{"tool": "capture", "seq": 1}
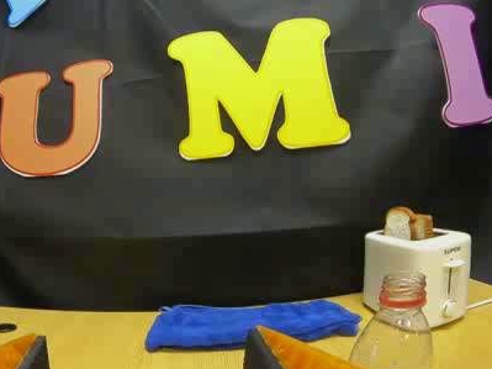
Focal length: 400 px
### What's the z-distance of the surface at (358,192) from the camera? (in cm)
It's roughly 71.8 cm from the lens.

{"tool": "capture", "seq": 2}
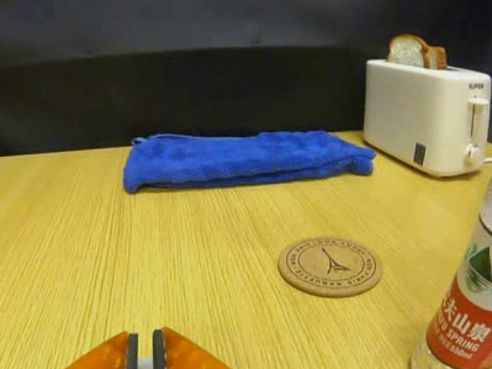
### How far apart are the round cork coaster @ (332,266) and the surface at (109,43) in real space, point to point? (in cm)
I'd say 49.8 cm.

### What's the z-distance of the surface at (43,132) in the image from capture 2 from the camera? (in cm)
Maybe 60.4 cm.

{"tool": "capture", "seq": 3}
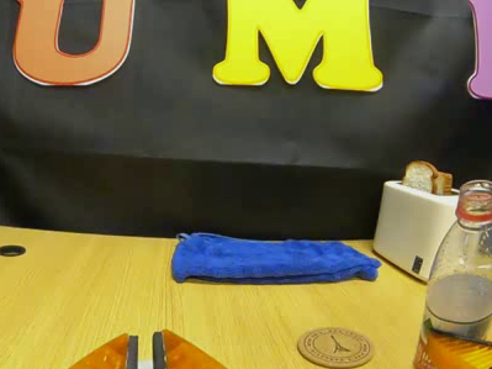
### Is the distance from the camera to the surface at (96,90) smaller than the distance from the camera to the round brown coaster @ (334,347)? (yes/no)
No

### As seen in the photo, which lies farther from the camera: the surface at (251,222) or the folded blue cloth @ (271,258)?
The surface at (251,222).

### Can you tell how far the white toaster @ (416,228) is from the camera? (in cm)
Looks like 60.4 cm.

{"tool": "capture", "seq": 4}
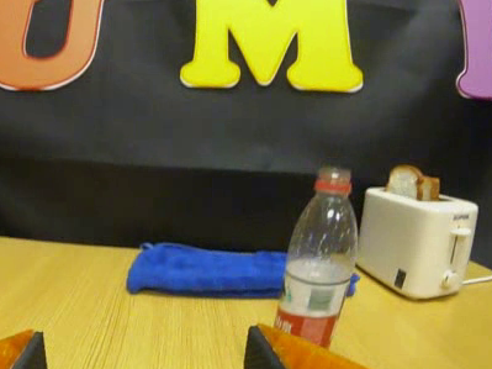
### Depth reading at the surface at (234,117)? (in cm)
Around 67.7 cm.

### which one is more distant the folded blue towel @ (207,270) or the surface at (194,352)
The folded blue towel @ (207,270) is further.

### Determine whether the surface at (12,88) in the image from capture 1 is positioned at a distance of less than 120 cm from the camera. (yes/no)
Yes

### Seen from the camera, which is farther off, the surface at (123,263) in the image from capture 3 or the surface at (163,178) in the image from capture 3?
It would be the surface at (163,178) in the image from capture 3.

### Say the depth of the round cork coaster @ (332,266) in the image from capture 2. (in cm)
About 31.6 cm from the camera.

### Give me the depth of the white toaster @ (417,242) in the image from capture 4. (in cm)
It's 50.5 cm away.

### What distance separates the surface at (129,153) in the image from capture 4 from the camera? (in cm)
66.6 cm from the camera.

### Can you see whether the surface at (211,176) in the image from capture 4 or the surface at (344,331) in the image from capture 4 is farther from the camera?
Probably the surface at (211,176) in the image from capture 4.

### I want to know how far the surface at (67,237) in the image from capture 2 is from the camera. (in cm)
It's roughly 35.7 cm from the lens.

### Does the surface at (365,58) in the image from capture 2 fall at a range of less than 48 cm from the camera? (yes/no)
No

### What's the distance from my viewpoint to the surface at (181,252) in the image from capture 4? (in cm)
About 60.3 cm.

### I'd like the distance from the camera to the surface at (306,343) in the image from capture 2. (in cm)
Looks like 23.7 cm.

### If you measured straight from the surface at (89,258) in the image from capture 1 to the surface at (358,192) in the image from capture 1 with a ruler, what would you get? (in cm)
Just about 54.3 cm.

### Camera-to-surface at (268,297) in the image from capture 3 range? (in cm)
It's 52.7 cm away.

